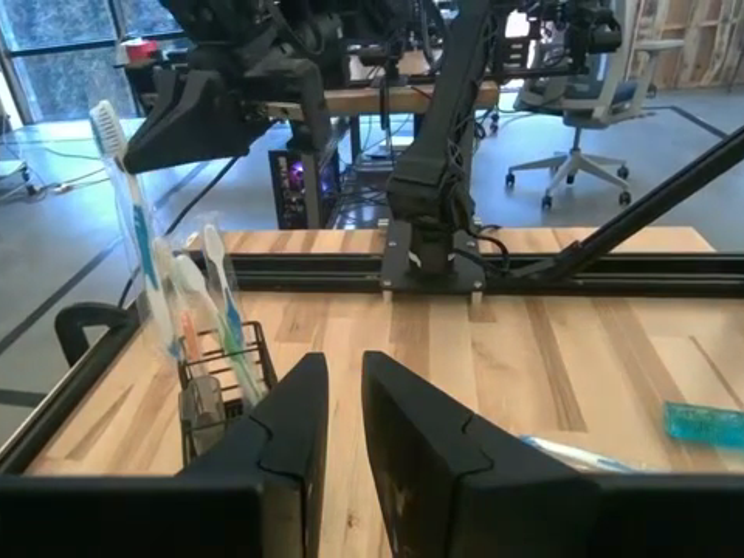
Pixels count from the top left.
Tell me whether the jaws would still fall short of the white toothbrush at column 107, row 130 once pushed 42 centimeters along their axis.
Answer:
No
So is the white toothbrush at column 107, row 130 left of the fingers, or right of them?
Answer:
Left
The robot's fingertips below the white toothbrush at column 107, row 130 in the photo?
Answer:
Yes
